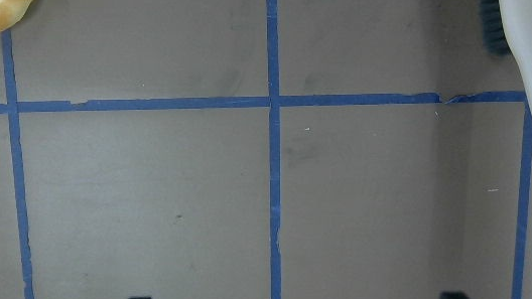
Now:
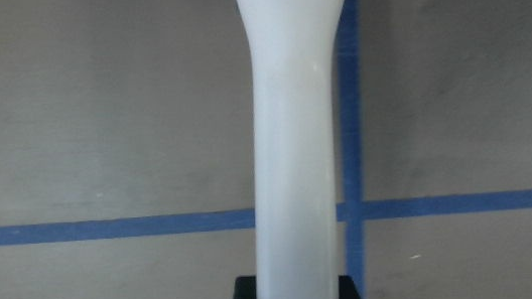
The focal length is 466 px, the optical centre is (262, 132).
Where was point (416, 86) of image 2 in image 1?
[315, 33]
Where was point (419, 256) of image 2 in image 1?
[320, 128]
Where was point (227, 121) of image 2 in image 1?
[218, 48]
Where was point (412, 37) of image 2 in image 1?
[312, 8]
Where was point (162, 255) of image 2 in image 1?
[181, 120]
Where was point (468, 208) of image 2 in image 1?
[345, 102]
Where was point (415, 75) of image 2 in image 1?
[314, 27]
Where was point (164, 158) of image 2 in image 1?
[185, 67]
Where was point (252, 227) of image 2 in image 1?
[229, 107]
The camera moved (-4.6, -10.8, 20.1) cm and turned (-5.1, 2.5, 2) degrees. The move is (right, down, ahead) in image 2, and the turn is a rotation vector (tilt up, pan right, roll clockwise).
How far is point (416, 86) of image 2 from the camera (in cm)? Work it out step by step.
Match in image 1: (315, 33)
Lens distortion: small
Corrected for the turn = (315, 33) rotated by (5.1, -2.5, -2) degrees = (291, -12)
Parallax in x = 291 - 416 = -125 px
Pixels from centre = 291 - 262 = 29 px
Depth = (focal length · move right - pixels from centre · move ahead) / parallax = (466 · (-4.6) - 29 · 20.1) / (-125) = (-2143.6 - 582.9) / (-125) = -2726.5 / (-125) = 21.8 cm
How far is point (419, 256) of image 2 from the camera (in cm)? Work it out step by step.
Match in image 1: (320, 128)
Lens distortion: small
Corrected for the turn = (320, 128) rotated by (5.1, -2.5, -2) degrees = (299, 85)
Parallax in y = 85 - 256 = -171 px
Pixels from centre = 85 - 132 = -47 px
Depth = (focal length · move down - pixels from centre · move ahead) / parallax = (466 · (-10.8) - (-47) · 20.1) / (-171) = (-5032.8 - (-944.7)) / (-171) = -4088.1 / (-171) = 23.9 cm
